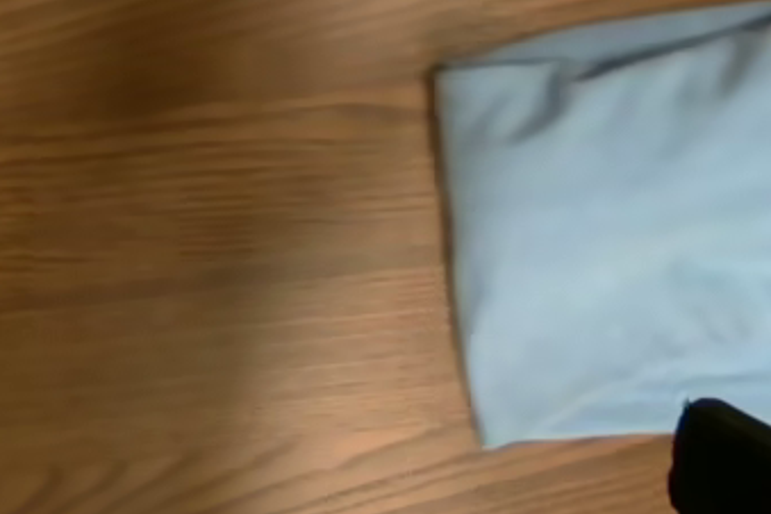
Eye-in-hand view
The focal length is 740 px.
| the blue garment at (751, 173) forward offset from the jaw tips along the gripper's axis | 21 cm |
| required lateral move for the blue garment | right |
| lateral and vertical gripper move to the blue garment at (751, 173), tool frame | right by 18 cm, down by 7 cm |
